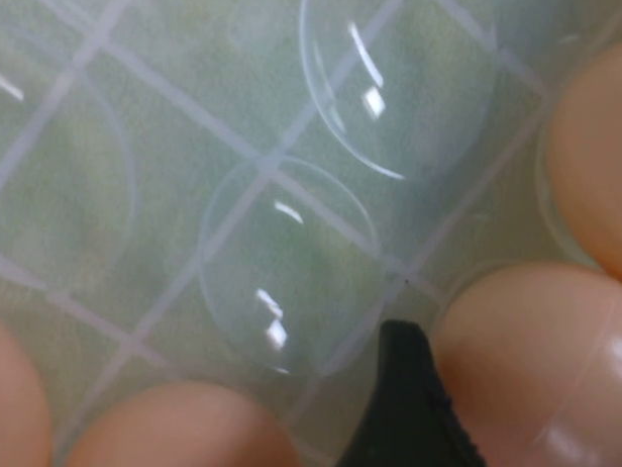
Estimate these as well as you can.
- the egg seen at (541,363) distance from lens: 104 millimetres
- the spot at pixel (521,27) distance from lens: 117 millimetres
- the spot at pixel (421,169) distance from lens: 120 millimetres
